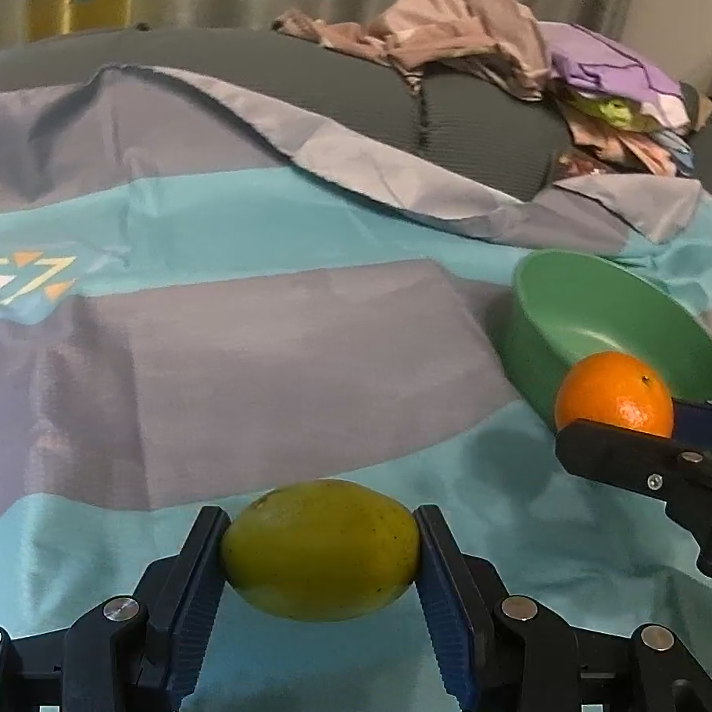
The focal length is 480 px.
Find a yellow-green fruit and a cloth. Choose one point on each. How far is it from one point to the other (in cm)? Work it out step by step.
Yellow-green fruit: pixel (328, 549), depth: about 9.6 cm
Cloth: pixel (459, 20), depth: about 49.0 cm
Offset across the image: about 56.6 cm
Depth offset = 49.0 - 9.6 = 39.4 cm
Distance = sqrt(offset across the image^2 + depth offset^2) = sqrt(56.6^2 + 39.4^2) = 69.0 cm
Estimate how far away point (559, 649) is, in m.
0.06
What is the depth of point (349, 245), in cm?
45.7
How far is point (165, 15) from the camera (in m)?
0.69
